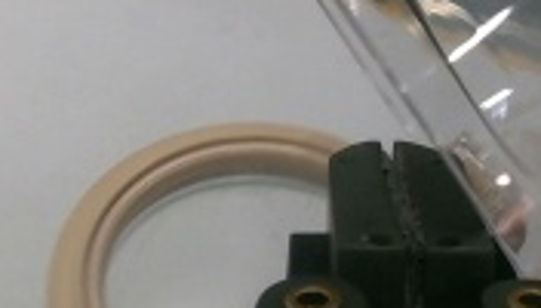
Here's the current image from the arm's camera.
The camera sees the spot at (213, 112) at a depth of 293 millimetres.
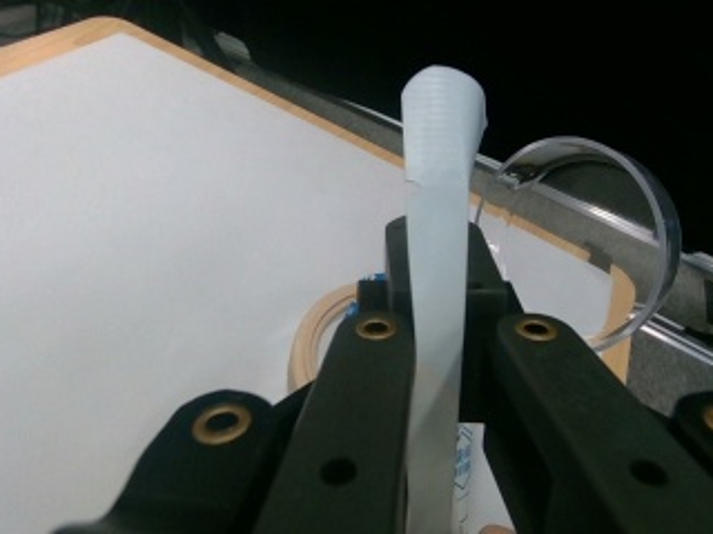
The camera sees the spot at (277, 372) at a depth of 281 millimetres.
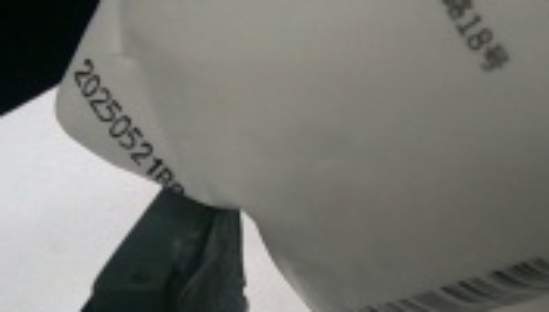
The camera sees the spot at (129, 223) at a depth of 268 millimetres.
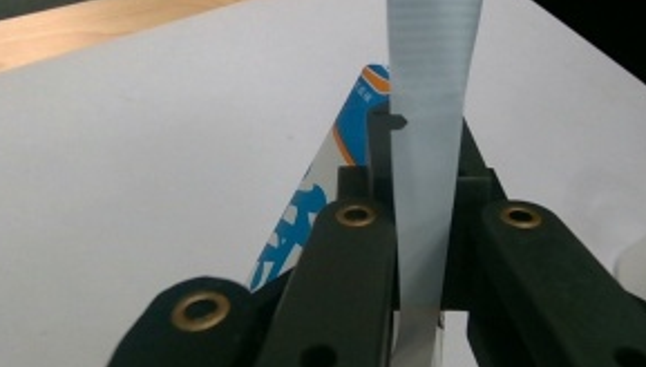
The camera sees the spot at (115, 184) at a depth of 276 millimetres.
